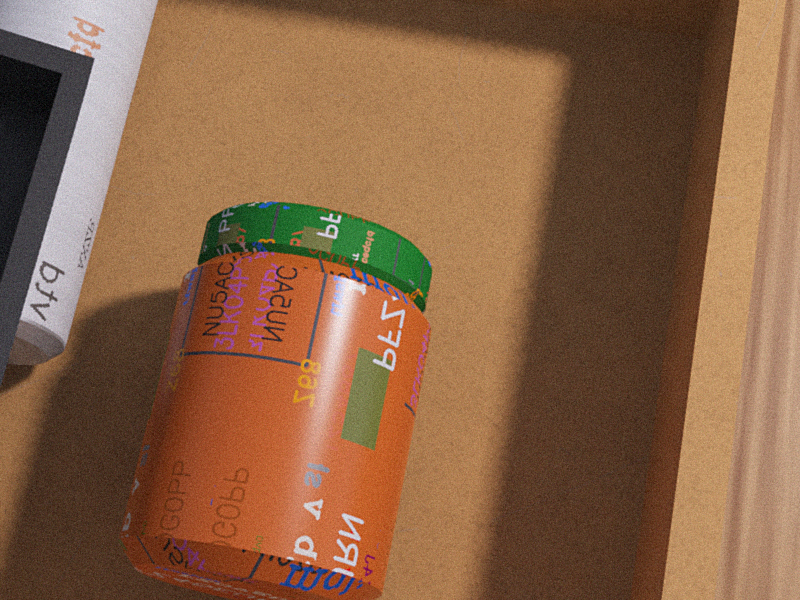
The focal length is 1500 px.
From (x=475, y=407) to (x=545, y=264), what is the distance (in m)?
0.05

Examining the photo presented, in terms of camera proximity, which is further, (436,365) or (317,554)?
(436,365)

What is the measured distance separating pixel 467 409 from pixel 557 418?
0.03 meters

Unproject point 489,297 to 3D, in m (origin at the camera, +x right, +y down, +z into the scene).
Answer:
(0.028, -0.001, 0.476)

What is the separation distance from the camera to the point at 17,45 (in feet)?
1.35

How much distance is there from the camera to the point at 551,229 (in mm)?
483

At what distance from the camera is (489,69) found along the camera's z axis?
501 mm

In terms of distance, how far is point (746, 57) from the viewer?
0.42 meters

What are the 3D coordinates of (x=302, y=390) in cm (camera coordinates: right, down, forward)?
(-2.5, 2.4, 39.2)

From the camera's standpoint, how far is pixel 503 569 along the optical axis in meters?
0.45

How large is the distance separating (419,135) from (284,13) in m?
0.06

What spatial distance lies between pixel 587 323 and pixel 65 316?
16.0 cm

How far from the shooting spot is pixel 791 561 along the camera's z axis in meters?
0.45

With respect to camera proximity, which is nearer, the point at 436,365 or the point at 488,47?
the point at 436,365

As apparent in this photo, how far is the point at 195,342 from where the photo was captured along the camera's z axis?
405 mm

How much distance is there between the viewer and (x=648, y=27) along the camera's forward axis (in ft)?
1.65
